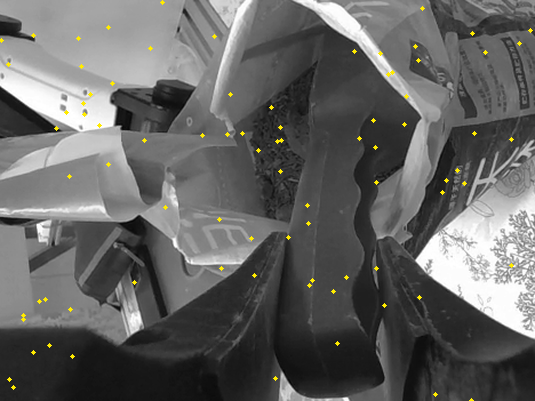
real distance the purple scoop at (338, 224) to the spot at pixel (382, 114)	44 millimeters.
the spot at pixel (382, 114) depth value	150 millimeters.
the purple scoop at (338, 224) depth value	126 millimeters.
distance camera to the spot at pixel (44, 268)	2599 millimeters.
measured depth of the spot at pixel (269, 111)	197 millimeters.
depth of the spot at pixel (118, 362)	40 millimeters.
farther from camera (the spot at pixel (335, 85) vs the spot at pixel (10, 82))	The spot at pixel (10, 82).
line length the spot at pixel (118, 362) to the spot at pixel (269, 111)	165 millimeters.
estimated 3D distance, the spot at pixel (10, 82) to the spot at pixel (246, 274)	499 millimeters.
